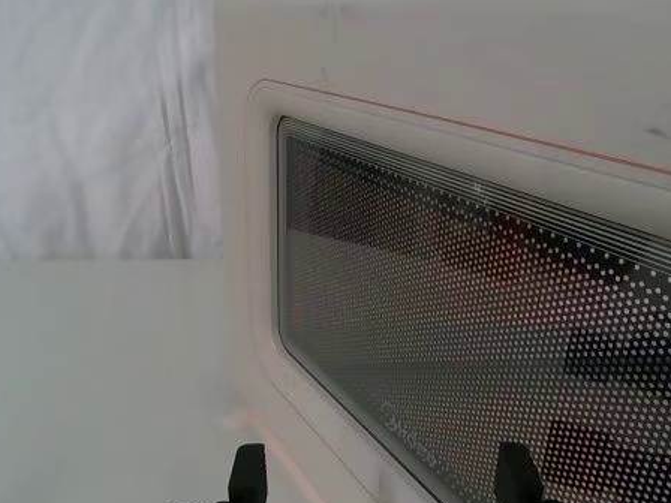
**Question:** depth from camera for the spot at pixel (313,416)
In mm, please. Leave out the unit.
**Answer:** 304

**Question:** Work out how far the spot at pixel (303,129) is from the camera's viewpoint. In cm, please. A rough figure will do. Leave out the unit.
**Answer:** 26

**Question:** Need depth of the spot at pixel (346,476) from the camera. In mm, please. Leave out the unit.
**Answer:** 285

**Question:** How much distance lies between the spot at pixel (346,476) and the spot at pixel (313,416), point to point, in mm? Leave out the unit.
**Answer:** 35

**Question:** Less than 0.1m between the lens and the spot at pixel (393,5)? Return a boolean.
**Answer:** false

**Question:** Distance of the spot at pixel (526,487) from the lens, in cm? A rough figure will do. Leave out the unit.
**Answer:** 16

